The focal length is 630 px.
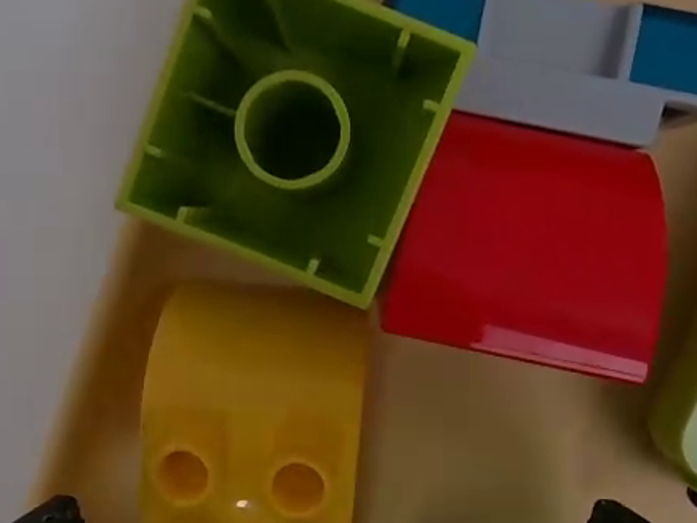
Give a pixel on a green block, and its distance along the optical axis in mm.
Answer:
(418, 127), 73 mm

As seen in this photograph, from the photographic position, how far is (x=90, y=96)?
10.7 cm

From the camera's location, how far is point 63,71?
0.107 metres

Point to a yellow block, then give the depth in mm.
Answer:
(251,471), 89 mm

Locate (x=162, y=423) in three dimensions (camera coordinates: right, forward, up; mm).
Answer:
(-27, 89, -24)

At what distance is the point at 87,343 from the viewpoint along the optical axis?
0.321ft

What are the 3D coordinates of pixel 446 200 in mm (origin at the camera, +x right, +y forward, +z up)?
(12, 78, 7)

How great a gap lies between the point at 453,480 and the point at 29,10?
0.109 metres

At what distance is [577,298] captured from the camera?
7.5 centimetres

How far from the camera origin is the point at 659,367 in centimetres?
10.6

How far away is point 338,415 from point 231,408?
16mm

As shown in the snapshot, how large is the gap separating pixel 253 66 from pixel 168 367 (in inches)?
1.74

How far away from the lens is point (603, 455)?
10.8 centimetres

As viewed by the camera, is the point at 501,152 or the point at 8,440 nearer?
the point at 501,152

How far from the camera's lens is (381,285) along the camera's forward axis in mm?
79

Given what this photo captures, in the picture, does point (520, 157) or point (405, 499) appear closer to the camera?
point (520, 157)

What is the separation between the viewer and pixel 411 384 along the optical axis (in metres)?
0.108
